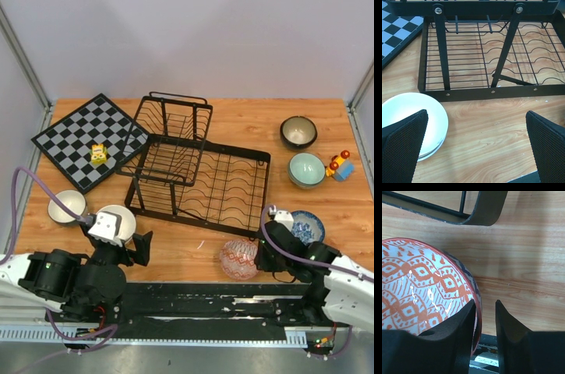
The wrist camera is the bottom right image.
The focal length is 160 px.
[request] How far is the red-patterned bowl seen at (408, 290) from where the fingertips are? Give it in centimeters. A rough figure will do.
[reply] 8 centimeters.
